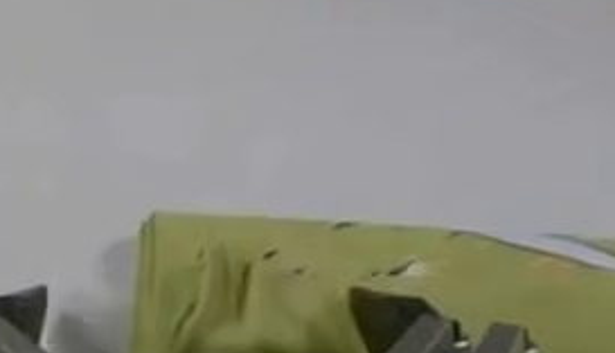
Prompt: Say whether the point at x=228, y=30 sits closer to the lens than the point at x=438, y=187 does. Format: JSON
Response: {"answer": false}

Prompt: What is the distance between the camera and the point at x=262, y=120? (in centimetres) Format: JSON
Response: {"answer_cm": 34.3}

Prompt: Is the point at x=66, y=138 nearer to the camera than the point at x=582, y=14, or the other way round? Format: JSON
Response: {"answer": "point at x=66, y=138"}

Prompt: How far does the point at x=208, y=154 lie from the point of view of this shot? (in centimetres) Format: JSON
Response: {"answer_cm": 31.4}

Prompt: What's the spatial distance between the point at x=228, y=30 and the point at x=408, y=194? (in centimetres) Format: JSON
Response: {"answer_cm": 14.9}

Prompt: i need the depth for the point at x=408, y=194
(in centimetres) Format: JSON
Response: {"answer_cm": 32.0}

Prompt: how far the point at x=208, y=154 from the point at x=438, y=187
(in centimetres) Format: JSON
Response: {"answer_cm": 9.7}

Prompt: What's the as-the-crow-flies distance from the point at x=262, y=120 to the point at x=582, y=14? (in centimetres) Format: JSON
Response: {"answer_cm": 26.2}

